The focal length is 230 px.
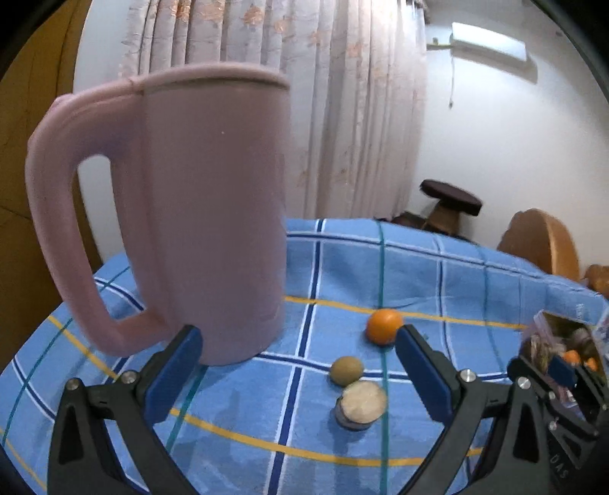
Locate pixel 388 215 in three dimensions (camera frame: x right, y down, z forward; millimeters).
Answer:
(855, -429, 2065)

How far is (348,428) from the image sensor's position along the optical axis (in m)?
0.133

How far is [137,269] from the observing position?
124 mm

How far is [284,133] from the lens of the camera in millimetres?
128

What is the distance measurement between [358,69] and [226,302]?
1.400m

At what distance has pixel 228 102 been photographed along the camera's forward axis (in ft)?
0.285

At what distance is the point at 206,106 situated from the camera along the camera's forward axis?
8.3cm

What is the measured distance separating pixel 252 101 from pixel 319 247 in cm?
19.4

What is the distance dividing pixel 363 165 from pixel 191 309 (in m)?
1.475

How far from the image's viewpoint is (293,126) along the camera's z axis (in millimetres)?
908

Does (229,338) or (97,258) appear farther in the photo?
(97,258)

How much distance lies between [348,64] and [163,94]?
122.5cm

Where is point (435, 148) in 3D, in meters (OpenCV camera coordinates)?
(1.418, -1.155, 1.886)

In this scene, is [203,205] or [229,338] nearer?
[203,205]

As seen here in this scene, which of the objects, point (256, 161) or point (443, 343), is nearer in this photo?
point (256, 161)

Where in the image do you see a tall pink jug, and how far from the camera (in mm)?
(198, 213), 111 mm

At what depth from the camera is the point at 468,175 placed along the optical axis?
1777 millimetres

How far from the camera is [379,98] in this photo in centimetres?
121.0
